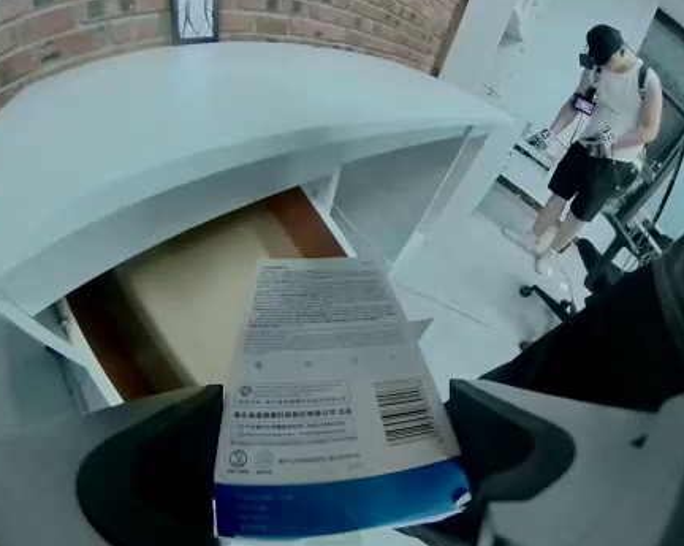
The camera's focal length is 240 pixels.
Q1. Which of the packet at pixel (330, 374) and the spot at (510, 288) is at the greater distance from the camera?
Options: the packet at pixel (330, 374) | the spot at (510, 288)
A1. the spot at (510, 288)

Q2. distance from the packet at pixel (330, 374) to the spot at (293, 64)?
Options: 40.4 cm | 58.9 cm
A2. 40.4 cm

Q3. I want to know how far the spot at (542, 296) is from the spot at (349, 46).
Options: 233.0 cm | 98.4 cm | 151.5 cm
A3. 151.5 cm

